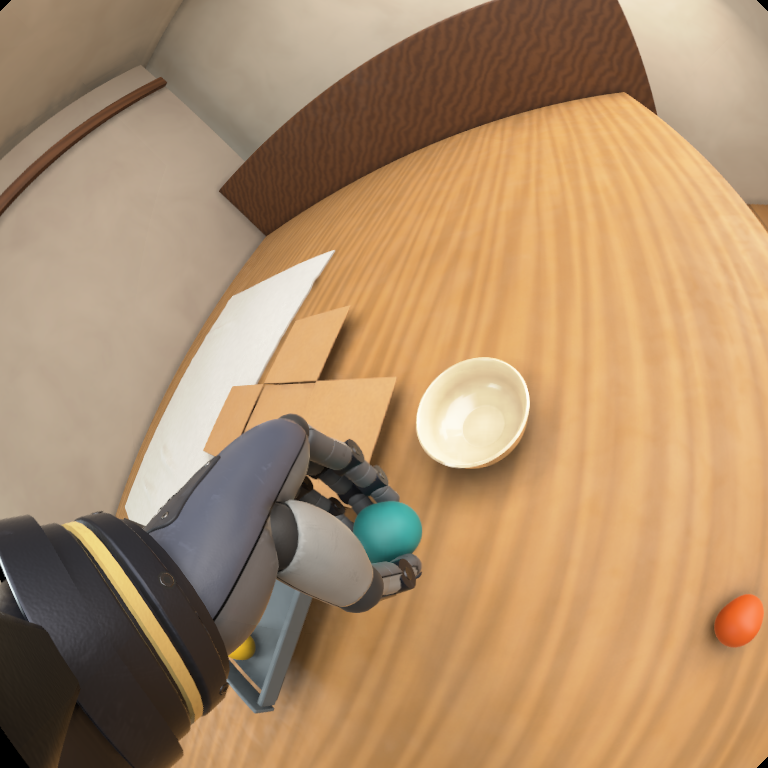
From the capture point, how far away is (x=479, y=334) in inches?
14.84

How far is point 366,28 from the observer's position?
813 millimetres

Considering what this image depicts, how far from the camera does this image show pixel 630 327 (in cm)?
26.1

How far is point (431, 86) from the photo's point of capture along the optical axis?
2.419 feet

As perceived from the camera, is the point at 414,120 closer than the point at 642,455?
No

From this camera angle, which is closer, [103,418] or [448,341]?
[448,341]

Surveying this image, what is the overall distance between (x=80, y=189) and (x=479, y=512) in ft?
6.030

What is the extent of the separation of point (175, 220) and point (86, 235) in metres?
0.465

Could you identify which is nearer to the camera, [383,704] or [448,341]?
[383,704]

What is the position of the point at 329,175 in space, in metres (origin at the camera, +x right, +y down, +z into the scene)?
(-0.237, -0.908, 1.190)

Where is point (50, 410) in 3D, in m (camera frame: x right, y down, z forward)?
(-1.334, 0.106, 0.791)

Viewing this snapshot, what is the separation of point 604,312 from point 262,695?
539 millimetres

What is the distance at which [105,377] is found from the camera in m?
1.000

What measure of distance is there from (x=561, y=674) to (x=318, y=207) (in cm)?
155.9

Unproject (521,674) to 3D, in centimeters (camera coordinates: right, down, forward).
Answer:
(10.9, 22.9, 16.4)

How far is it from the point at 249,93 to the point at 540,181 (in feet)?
5.979

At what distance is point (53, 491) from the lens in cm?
76.2

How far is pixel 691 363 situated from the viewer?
0.203 meters

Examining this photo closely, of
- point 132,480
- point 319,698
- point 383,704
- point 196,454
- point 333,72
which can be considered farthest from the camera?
point 333,72

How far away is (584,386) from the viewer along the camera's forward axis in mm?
267

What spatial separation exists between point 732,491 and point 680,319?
0.177 m

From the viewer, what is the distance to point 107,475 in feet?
3.202

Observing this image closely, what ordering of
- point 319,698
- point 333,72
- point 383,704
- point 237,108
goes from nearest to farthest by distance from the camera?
point 383,704 < point 319,698 < point 333,72 < point 237,108
